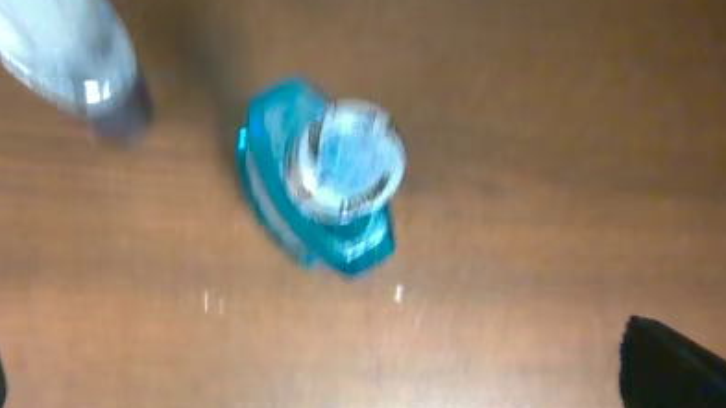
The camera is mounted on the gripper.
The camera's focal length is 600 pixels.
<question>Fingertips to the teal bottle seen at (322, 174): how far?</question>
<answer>8 cm</answer>
